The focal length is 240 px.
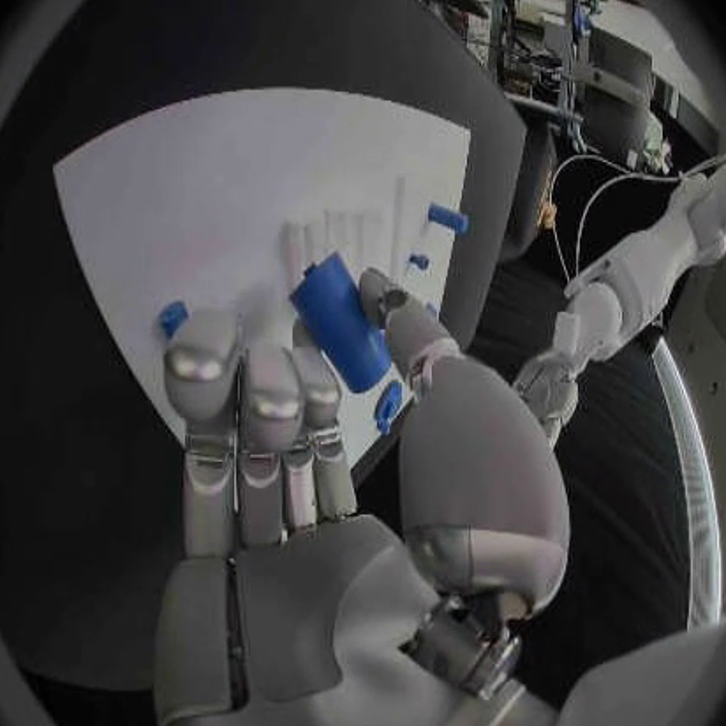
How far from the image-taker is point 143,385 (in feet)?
0.322

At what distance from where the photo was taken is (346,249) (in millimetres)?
178

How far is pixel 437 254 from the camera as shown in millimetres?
300

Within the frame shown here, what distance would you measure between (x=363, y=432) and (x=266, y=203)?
0.287 metres

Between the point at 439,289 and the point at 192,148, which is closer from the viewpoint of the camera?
the point at 192,148

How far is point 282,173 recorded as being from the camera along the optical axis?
0.388ft

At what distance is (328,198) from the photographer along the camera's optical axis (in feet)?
0.488

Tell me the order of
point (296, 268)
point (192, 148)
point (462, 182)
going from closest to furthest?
point (192, 148), point (296, 268), point (462, 182)

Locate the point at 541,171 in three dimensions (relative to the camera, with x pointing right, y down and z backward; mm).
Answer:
(1002, -874, -955)

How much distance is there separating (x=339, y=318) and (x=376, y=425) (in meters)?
0.287

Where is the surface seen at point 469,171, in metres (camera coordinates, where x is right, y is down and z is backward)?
(0.155, -0.225, -0.286)

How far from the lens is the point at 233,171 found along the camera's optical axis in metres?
0.098

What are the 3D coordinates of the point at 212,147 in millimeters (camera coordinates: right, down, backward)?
(-73, -87, -84)

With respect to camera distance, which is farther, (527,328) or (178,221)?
(527,328)

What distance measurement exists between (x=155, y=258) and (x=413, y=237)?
22.4cm

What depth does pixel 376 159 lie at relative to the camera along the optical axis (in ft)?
0.534

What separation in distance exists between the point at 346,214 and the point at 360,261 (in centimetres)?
3.9

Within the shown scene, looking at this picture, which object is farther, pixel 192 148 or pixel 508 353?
pixel 508 353

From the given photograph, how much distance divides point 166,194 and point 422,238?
23.9 centimetres

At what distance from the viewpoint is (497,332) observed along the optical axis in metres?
1.430

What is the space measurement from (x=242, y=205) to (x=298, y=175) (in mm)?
39

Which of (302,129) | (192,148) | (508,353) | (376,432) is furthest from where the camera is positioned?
(508,353)

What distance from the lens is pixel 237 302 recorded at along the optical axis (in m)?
0.131
